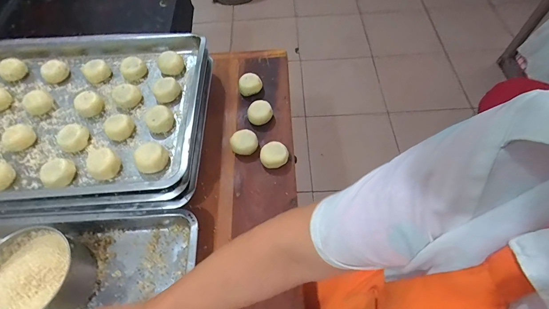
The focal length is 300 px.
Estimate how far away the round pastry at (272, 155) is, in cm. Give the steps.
Opposite edges: (259, 155), (289, 155)
Physical size ~ 5.9 cm
Size in pixels = 289 - 259 = 30 px
Distance = focal length * physical size / size in pixels = 300 * 5.9 / 30 = 59.0 cm
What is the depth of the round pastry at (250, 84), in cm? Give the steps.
Opposite edges: (238, 84), (262, 84)
Physical size ~ 5.7 cm
Size in pixels = 262 - 238 = 24 px
Distance = focal length * physical size / size in pixels = 300 * 5.7 / 24 = 71.2 cm
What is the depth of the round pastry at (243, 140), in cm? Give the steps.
Opposite edges: (229, 141), (258, 141)
Physical size ~ 5.9 cm
Size in pixels = 258 - 229 = 29 px
Distance = focal length * physical size / size in pixels = 300 * 5.9 / 29 = 61.0 cm
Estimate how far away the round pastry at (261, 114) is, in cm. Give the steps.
Opposite edges: (247, 112), (273, 112)
Physical size ~ 5.7 cm
Size in pixels = 273 - 247 = 26 px
Distance = focal length * physical size / size in pixels = 300 * 5.7 / 26 = 65.8 cm
